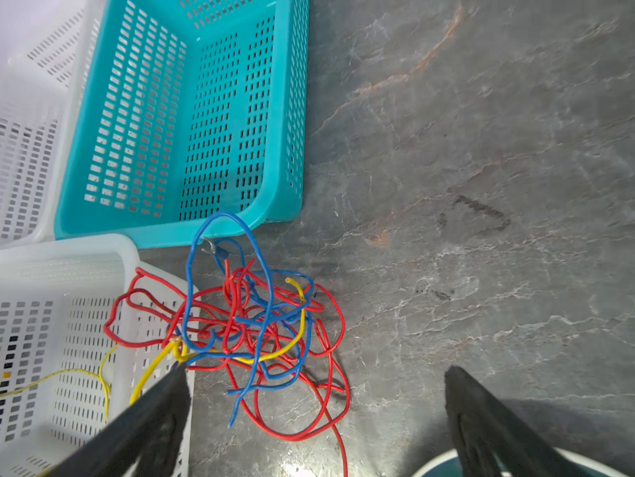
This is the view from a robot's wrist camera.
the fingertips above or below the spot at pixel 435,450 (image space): above
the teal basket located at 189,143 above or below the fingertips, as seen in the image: above
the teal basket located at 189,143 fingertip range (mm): 364
